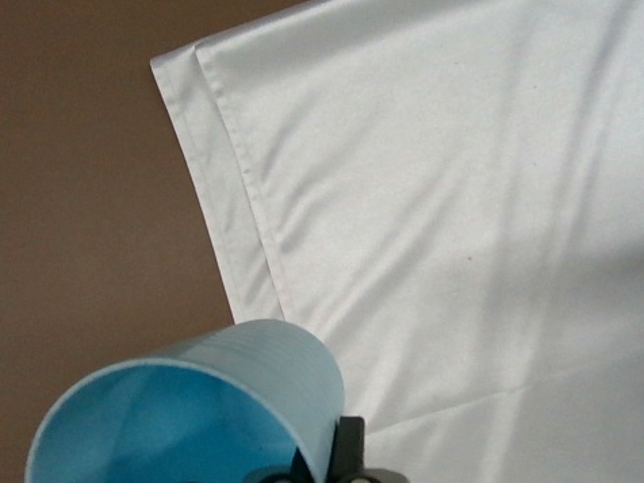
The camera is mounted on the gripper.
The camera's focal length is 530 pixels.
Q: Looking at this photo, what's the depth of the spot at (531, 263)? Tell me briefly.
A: Approximately 0.410 m.
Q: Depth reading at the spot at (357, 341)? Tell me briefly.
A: It's 0.434 m away.
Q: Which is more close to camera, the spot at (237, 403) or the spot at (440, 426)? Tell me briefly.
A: The closer one is the spot at (237, 403).
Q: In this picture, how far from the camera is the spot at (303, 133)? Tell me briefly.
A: Approximately 0.430 m.
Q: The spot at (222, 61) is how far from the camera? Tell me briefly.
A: About 0.436 m.
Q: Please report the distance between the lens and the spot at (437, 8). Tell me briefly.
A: The depth is 0.410 m.
